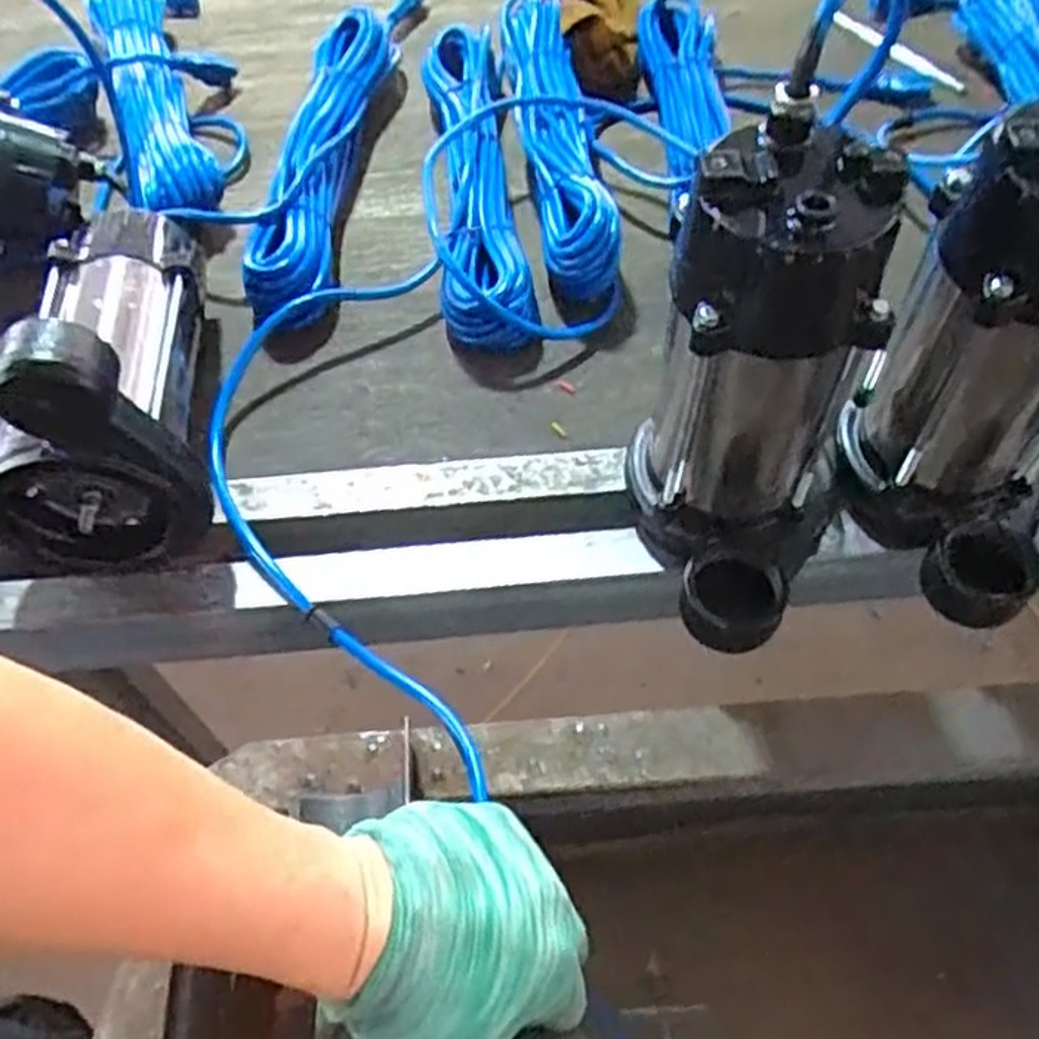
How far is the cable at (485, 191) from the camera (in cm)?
72.8
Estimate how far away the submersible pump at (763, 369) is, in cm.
46.5
